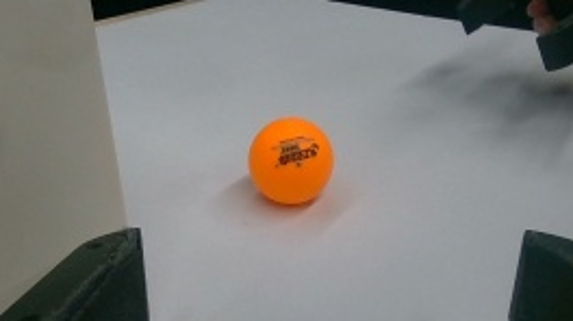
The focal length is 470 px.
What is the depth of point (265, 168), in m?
0.211
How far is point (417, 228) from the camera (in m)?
0.221
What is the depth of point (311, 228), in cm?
21.8
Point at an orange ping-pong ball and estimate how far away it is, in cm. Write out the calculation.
Position in the image: (289, 155)
Edges: (248, 160), (333, 160)
Size in pixels = 333 - 248 = 85 px
Actual size: about 3.9 cm
Distance = focal length * actual size / size in pixels = 470 * 3.9 / 85 = 21.6 cm
